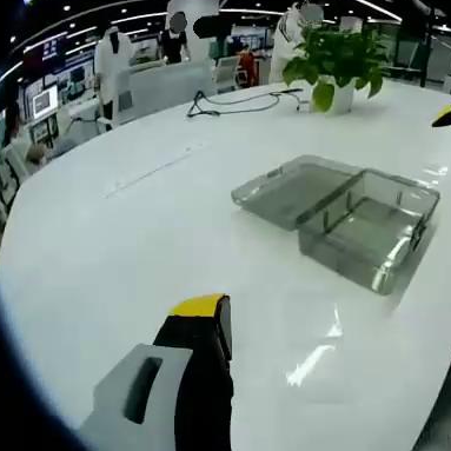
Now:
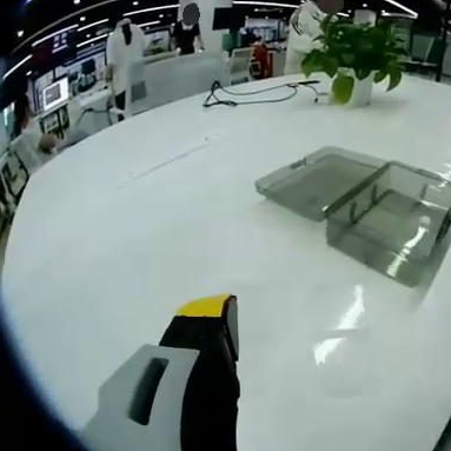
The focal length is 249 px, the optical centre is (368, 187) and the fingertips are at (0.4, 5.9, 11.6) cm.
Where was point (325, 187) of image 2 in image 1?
[300, 196]
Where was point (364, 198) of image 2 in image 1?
[338, 206]
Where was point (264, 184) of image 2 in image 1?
[240, 194]
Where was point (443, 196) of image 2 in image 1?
[422, 203]
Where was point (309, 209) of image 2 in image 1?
[283, 218]
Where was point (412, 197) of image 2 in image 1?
[389, 204]
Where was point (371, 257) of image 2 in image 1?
[344, 265]
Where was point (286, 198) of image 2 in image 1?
[262, 207]
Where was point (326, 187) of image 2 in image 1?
[302, 196]
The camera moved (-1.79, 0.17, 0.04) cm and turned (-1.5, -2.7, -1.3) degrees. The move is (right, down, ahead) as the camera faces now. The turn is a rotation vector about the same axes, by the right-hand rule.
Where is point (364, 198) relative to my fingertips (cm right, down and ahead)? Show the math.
In image 1: (338, 206)
Lens distortion: small
Corrected for the turn = (338, 206) rotated by (1.5, 2.7, 1.3) degrees = (350, 199)
Disparity in x = 350 − 364 = -14 px
Pixels from centre = 350 − 368 = -18 px
Depth = (focal length × move right − pixels from centre × move ahead) ÷ disparity = (249 × (-1.79) − (-18) × 0.04) ÷ (-14) = (-445.71 − (-0.72)) ÷ (-14) = -444.99 ÷ (-14) = 31.8 cm
Right of the camera = (x − centre x) × depth ÷ focal length = (364 − 368) × 31.8 ÷ 249 = -0.5 cm
Down from the camera = (y − centre y) × depth ÷ focal length = (198 − 187) × 31.8 ÷ 249 = 1.4 cm
Offset = (right, down, depth) − fingertips = (-0.5, 1.4, 31.8) − (0.4, 5.9, 11.6) = (-0.9, -4.5, 20.2) cm
Between the fingers? no
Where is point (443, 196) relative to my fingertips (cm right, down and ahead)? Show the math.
In image 1: (422, 203)
Lens distortion: too large to triangulate
Estimated depth ≈ 33.7 cm
Right of the camera ≈ 10.5 cm
Down from the camera ≈ 1.2 cm
Offset = (right, down, depth) − fingertips = (10.5, 1.2, 33.7) − (0.4, 5.9, 11.6) = (10.1, -4.7, 22.1) cm
Between the fingers? no
